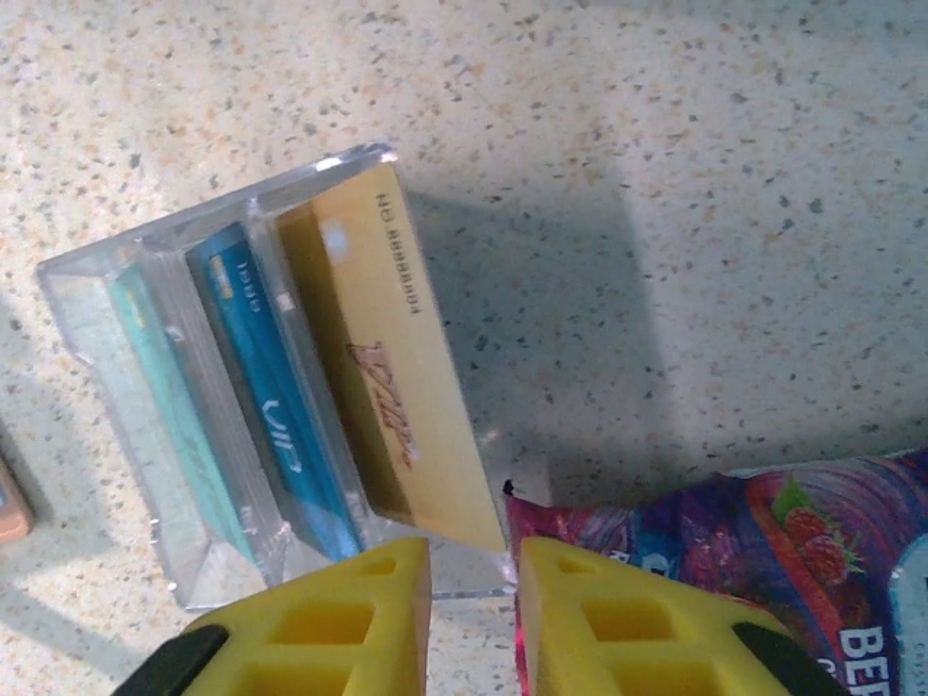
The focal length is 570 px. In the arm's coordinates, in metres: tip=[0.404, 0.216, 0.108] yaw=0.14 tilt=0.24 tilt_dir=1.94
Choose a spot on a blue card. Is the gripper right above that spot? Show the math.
Blue card: at (277, 421)
Where the gripper would land: (481, 486)
Error right in the picture ≈ -0.054 m
Error up in the picture ≈ 0.006 m
Picture right, in the arm's axes = (cos(yaw), sin(yaw)) = (cos(0.14), sin(0.14)) = (0.990, 0.140)
Picture up, in the arm's axes = (-sin(yaw), cos(yaw)) = (-0.140, 0.990)
Move = error right * picture right + error up * picture up = -0.054 * (0.990, 0.140) + 0.006 * (-0.140, 0.990) = (-0.054, -0.002) m
Target = tip + move = (0.404, 0.216) + (-0.054, -0.002) = (0.350, 0.214) m
Length of the move = sqrt((-0.054)^2 + (-0.002)^2) = 0.054 m
Lined up (within 0.02 m)? 0.054 >= 0.02, so no
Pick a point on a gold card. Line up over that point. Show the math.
Gold card: at (393, 393)
Where the gripper would land: (481, 486)
Error right in the picture ≈ -0.020 m
Error up in the picture ≈ 0.017 m
Picture right, in the arm's axes = (cos(yaw), sin(yaw)) = (cos(0.14), sin(0.14)) = (0.990, 0.140)
Picture up, in the arm's axes = (-sin(yaw), cos(yaw)) = (-0.140, 0.990)
Move = error right * picture right + error up * picture up = -0.020 * (0.990, 0.140) + 0.017 * (-0.140, 0.990) = (-0.022, 0.014) m
Target = tip + move = (0.404, 0.216) + (-0.022, 0.014) = (0.382, 0.230) m
Length of the move = sqrt((-0.022)^2 + 0.014^2) = 0.026 m
Already lined up (within 0.02 m)? 0.026 >= 0.02, so no
